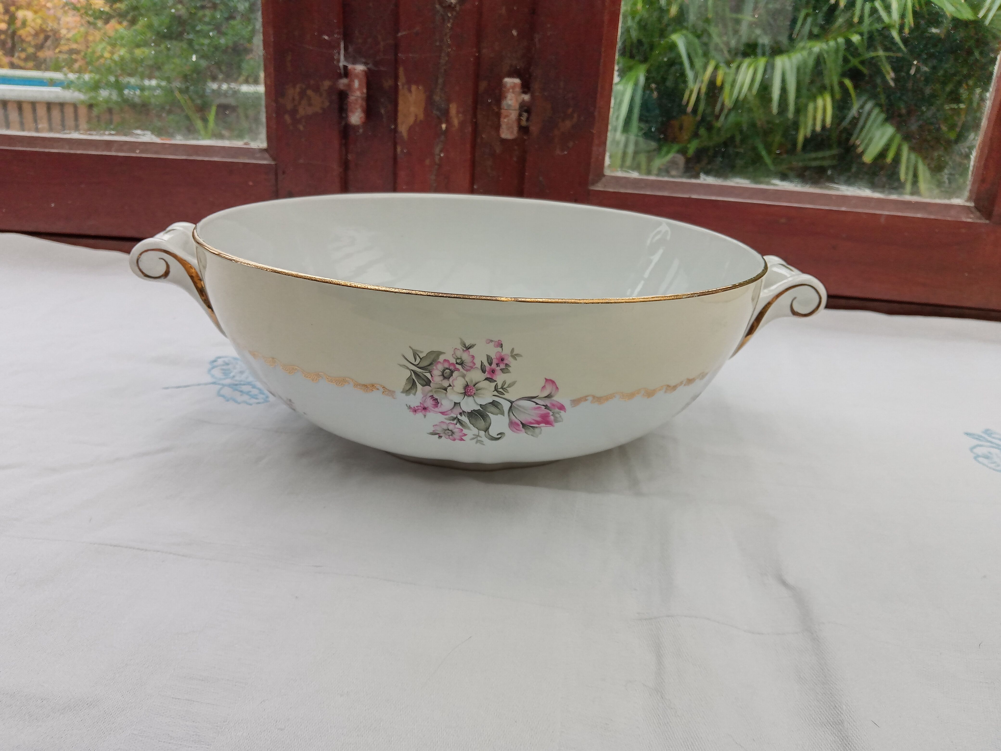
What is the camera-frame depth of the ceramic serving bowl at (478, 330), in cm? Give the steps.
Edge pixels: (131, 256), (825, 306)
Physical size across the line of sight ≈ 31.5 cm
Size in the image = √((825 - 131)² + (306 - 256)²) = 696 px
Focal length ≈ 810 px
Depth = focal length · physical size / size in the image = 810 · 31.5 / 696 = 36.7 cm
